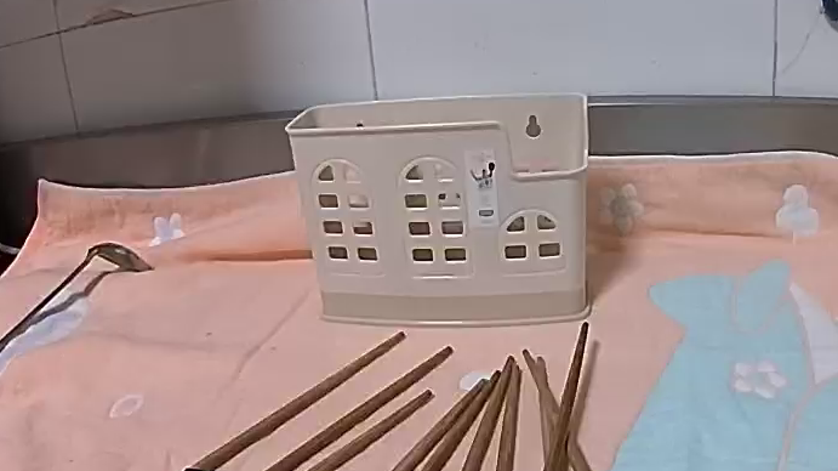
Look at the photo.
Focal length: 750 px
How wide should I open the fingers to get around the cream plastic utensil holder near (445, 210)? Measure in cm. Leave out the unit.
19.0
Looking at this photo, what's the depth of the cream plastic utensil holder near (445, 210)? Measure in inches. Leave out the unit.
18.8
